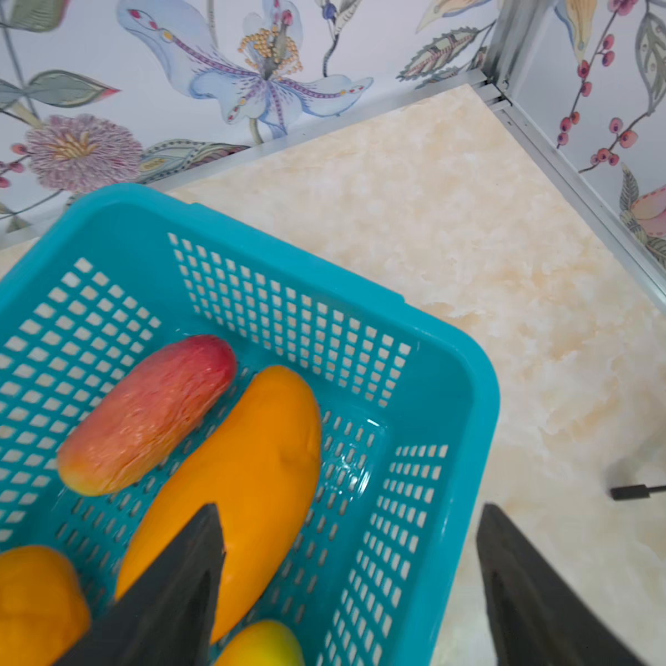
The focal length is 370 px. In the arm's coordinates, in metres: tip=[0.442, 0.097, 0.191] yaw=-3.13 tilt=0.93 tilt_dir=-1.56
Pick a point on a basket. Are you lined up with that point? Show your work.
Basket: at (148, 271)
Where the gripper would land if lowered vertically: (356, 524)
Error right in the picture ≈ -0.142 m
Error up in the picture ≈ 0.141 m
Picture right, in the arm's axes = (cos(yaw), sin(yaw)) = (cos(-3.13), sin(-3.13)) = (-1.000, -0.012)
Picture up, in the arm's axes = (-sin(yaw), cos(yaw)) = (0.012, -1.000)
Move = error right * picture right + error up * picture up = -0.142 * (-1.000, -0.012) + 0.141 * (0.012, -1.000) = (0.144, -0.139) m
Target = tip + move = (0.442, 0.097) + (0.144, -0.139) = (0.586, -0.042) m
Length of the move = sqrt(0.144^2 + (-0.139)^2) = 0.200 m
Lined up (within 0.02 m)? 0.200 >= 0.02, so no
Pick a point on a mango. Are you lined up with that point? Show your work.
Mango: at (155, 405)
Where the gripper would land if lowered vertically: (356, 524)
Error right in the picture ≈ -0.126 m
Error up in the picture ≈ 0.059 m
Picture right, in the arm's axes = (cos(yaw), sin(yaw)) = (cos(-3.13), sin(-3.13)) = (-1.000, -0.012)
Picture up, in the arm's axes = (-sin(yaw), cos(yaw)) = (0.012, -1.000)
Move = error right * picture right + error up * picture up = -0.126 * (-1.000, -0.012) + 0.059 * (0.012, -1.000) = (0.127, -0.057) m
Target = tip + move = (0.442, 0.097) + (0.127, -0.057) = (0.569, 0.040) m
Length of the move = sqrt(0.127^2 + (-0.057)^2) = 0.139 m
Lined up (within 0.02 m)? 0.139 >= 0.02, so no
